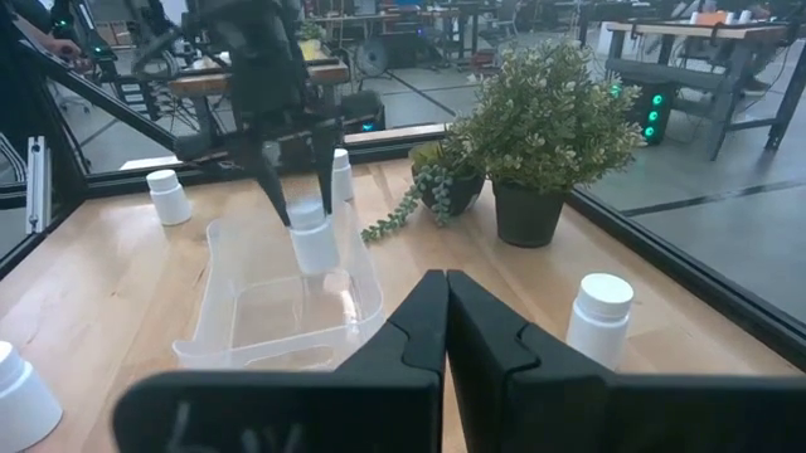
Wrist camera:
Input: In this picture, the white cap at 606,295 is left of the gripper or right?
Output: Should be right.
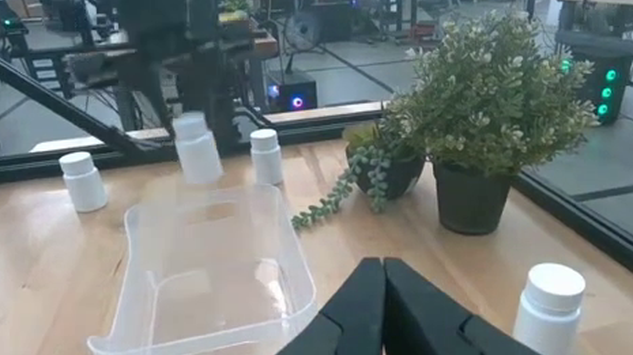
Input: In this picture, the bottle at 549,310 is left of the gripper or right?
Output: Should be right.
